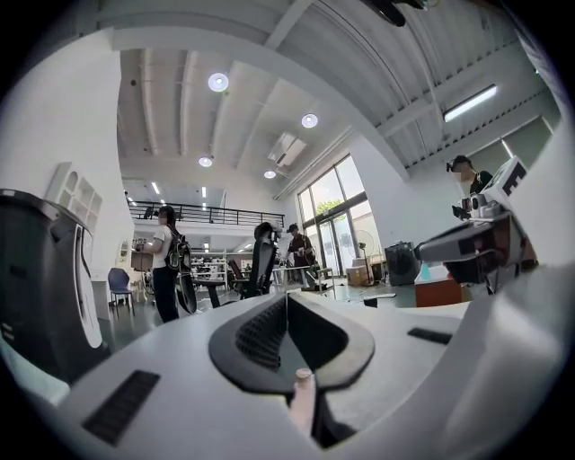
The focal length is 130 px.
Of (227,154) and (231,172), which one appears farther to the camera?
(231,172)

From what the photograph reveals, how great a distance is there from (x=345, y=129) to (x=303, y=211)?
13.732 feet

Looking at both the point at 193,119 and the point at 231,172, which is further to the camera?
the point at 231,172

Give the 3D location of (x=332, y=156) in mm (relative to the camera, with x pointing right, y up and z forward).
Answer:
(1890, 2910, 4977)

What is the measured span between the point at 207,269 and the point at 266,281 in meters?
5.26

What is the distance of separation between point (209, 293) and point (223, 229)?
5.19 m

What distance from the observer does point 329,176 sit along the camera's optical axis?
217.92 inches

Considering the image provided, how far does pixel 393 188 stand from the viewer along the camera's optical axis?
10.085 feet

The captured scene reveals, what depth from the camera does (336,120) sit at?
14.136ft

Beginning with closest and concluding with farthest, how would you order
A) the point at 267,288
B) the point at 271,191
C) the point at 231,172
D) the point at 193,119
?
the point at 267,288 → the point at 193,119 → the point at 231,172 → the point at 271,191

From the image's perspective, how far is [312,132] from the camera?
485.4 centimetres

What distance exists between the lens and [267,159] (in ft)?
20.23

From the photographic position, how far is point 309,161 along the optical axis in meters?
5.53

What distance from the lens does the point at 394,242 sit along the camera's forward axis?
3.05 m

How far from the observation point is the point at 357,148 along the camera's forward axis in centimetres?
400.4

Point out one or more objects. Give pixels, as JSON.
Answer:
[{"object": "bottle", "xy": [302, 403]}]

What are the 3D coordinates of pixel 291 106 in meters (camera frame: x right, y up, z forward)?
(0.180, 4.249, 3.772)

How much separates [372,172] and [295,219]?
13.568ft
